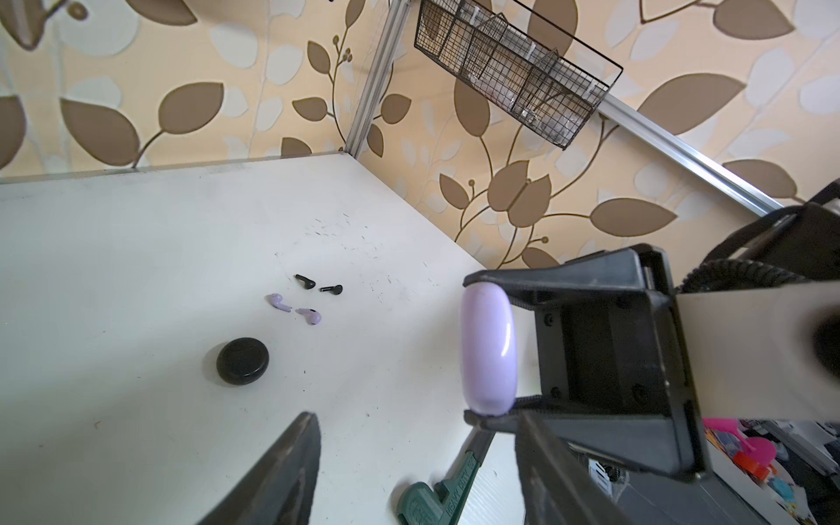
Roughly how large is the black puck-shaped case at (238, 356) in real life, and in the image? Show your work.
Physical size ~ 4.9 cm
Edges: (225, 344), (259, 377)
Size in the image = sqrt((259 - 225)**2 + (377 - 344)**2) = 47 px
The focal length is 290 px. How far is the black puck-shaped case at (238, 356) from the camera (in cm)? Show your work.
Distance from the camera = focal length * physical size / size in the image = 290 * 4.9 / 47 = 30.2 cm
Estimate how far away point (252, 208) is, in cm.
50.4
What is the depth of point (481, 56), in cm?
61.9
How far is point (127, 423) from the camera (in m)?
0.25
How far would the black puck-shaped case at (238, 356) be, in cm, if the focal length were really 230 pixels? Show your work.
Distance from the camera = focal length * physical size / size in the image = 230 * 4.9 / 47 = 24.0 cm
